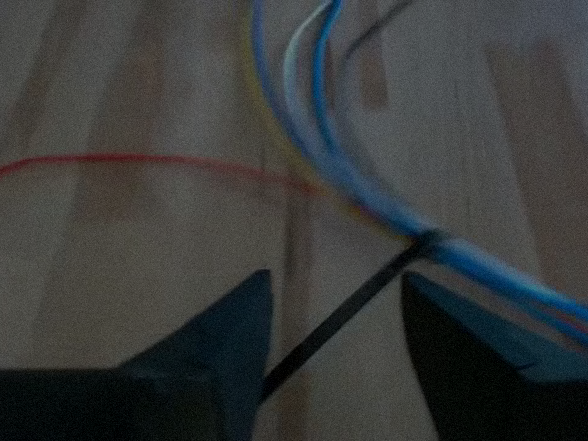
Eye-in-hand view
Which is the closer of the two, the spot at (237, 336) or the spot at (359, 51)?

the spot at (237, 336)

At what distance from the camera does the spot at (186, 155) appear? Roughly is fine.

168 mm

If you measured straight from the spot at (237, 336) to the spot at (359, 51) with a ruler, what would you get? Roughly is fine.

155 mm

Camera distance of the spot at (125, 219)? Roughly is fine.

158 mm

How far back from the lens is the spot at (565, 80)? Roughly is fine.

161 mm

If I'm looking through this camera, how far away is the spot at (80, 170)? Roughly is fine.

172 mm

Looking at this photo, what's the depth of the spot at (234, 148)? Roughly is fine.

167 mm

